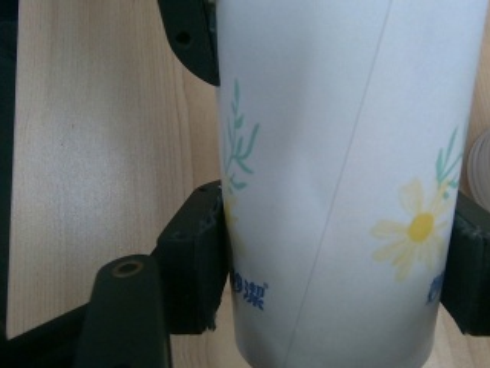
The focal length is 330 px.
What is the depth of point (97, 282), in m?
0.060
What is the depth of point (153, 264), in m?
0.065
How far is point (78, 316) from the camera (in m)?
0.064
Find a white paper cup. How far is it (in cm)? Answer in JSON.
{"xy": [346, 72], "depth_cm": 5.3}
